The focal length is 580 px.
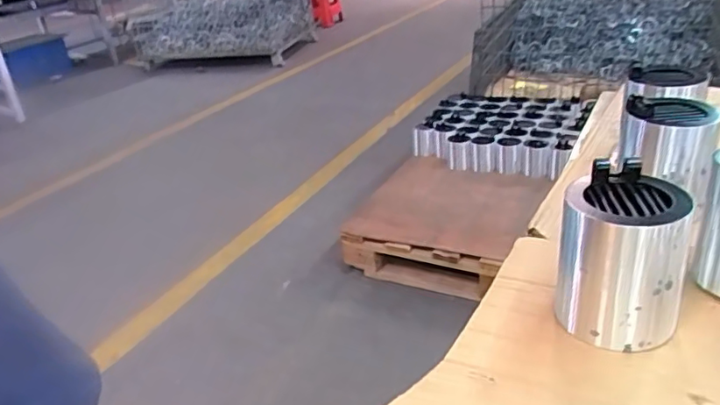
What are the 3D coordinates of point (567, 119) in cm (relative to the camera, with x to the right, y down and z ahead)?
(79.3, -31.7, 223.5)

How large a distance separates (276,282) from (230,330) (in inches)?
10.23

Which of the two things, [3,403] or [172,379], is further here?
[172,379]

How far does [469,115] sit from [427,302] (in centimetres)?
100.1

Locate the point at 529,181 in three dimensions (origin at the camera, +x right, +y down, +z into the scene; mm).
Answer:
(610, -77, 2101)

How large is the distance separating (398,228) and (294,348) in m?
0.49

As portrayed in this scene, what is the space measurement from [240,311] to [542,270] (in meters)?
1.43

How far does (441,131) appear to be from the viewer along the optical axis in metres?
2.39

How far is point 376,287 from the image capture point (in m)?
1.87

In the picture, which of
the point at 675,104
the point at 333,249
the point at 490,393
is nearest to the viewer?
the point at 490,393

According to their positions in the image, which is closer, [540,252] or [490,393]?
[490,393]

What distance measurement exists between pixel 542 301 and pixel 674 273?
124 millimetres

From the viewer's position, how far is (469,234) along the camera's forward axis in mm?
1768

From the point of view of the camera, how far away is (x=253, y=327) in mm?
1767

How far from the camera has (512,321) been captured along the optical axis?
49.4 centimetres

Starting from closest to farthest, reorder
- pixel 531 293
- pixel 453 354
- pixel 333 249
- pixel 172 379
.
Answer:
pixel 453 354, pixel 531 293, pixel 172 379, pixel 333 249

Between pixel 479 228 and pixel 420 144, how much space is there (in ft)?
2.46

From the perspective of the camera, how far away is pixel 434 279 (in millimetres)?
1811

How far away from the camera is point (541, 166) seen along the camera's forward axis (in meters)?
2.12

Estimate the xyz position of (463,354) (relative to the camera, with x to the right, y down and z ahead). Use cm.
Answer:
(8.1, 11.9, 45.5)

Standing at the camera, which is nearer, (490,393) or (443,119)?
(490,393)

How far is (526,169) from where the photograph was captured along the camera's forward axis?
2.16 m

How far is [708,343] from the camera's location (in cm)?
44.8
